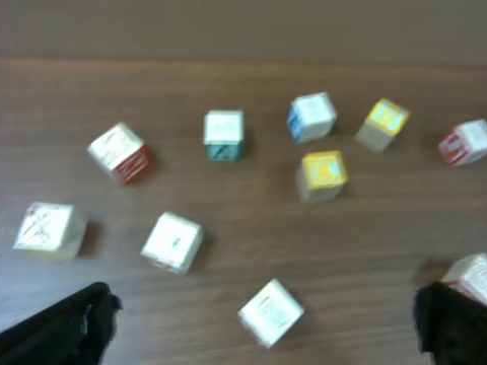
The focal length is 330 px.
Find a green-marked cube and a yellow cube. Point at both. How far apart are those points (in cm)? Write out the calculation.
Green-marked cube: pixel (222, 134), depth ≈ 27.5 cm
Yellow cube: pixel (322, 173), depth ≈ 26.8 cm
Difference across the image ≈ 8.8 cm
Depth difference = 27.5 - 26.8 = 0.7 cm
Distance = √(difference across the image² + depth difference²) = √(8.8² + 0.7²) = 8.8 cm
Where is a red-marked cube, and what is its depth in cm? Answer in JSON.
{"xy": [120, 154], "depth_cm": 25.6}
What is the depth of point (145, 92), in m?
0.321
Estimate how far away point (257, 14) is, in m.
0.308
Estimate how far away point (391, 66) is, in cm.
37.5
